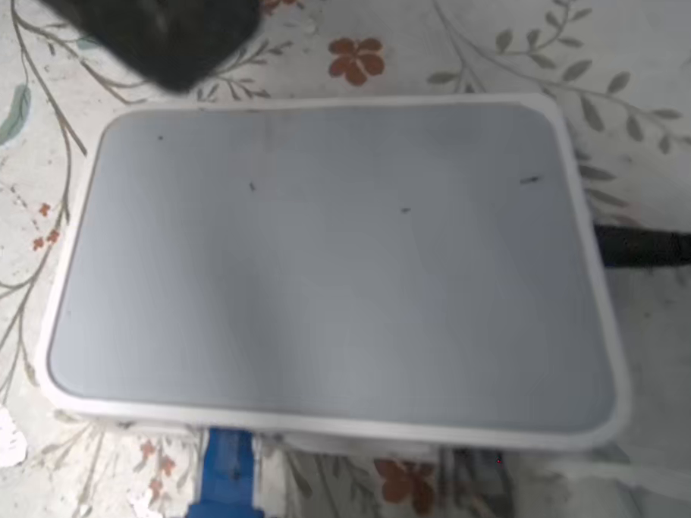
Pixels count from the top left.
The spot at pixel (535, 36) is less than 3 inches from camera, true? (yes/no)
no
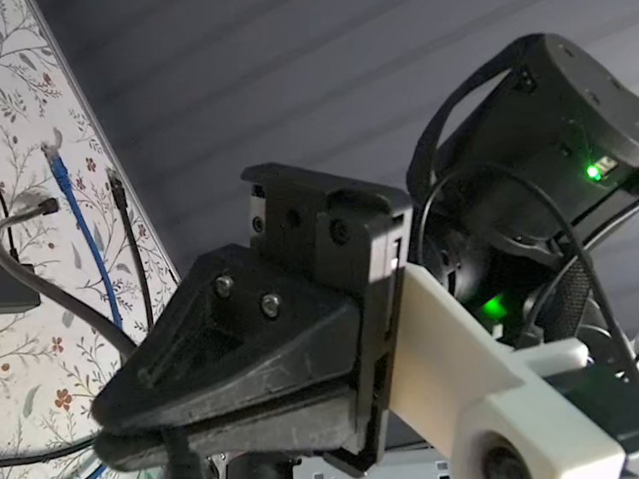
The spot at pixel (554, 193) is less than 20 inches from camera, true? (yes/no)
yes
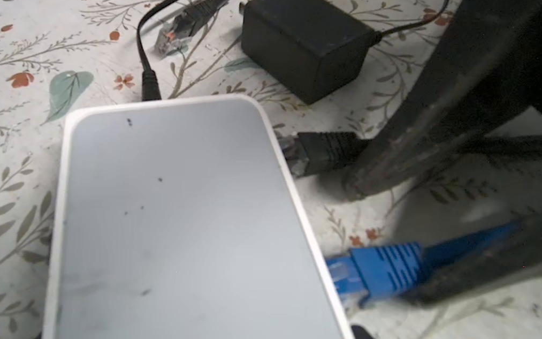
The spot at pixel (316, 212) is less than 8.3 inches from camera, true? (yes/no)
yes
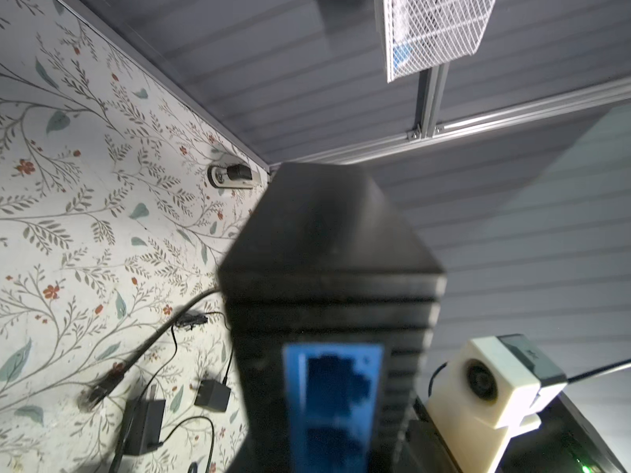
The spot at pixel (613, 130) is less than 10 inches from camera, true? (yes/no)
no
